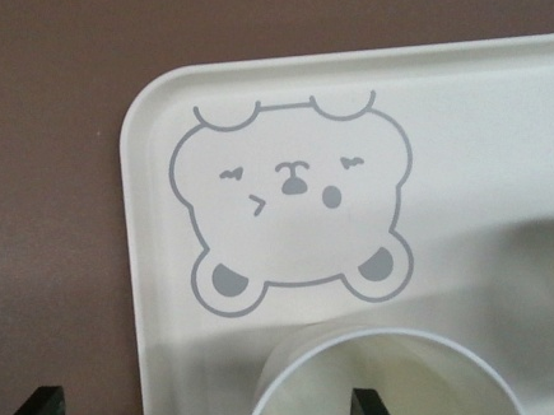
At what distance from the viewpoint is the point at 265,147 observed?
8.34 inches

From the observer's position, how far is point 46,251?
20.2 centimetres

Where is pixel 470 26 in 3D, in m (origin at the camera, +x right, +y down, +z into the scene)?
(0.085, -0.080, 0.228)

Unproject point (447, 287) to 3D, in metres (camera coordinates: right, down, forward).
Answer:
(0.072, 0.034, 0.213)

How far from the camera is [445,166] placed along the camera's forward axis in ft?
0.717

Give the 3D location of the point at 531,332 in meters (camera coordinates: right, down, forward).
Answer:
(0.108, 0.053, 0.215)

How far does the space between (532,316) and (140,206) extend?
0.565 feet

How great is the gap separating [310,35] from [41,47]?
118 millimetres

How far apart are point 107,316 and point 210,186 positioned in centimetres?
7.0

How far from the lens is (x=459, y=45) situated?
21.7cm

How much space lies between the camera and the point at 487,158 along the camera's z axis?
220mm

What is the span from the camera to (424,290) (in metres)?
0.212

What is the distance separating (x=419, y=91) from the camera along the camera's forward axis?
221 millimetres

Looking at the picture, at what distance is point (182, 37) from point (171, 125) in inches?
1.61

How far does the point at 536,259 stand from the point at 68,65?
219 millimetres

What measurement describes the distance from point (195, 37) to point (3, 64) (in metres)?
0.085

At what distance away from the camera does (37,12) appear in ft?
0.697

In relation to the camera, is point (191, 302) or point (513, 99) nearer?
point (191, 302)

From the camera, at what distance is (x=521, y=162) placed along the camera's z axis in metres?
0.222
